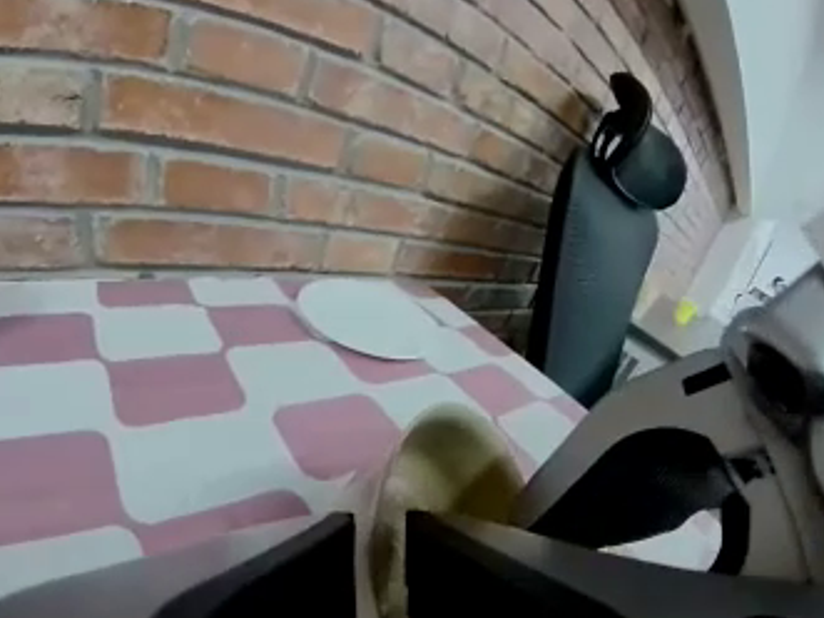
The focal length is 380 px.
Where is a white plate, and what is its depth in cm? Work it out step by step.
Location: (374, 320)
Opposite edges: (300, 300), (433, 333)
Apparent span = √((433 − 300)² + (333 − 300)²) = 137 px
Physical span ≈ 14.8 cm
Depth = focal length × physical span / apparent span = 380 × 14.8 / 137 = 41.1 cm
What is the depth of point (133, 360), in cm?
24.1
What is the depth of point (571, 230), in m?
0.466
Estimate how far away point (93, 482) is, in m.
0.157
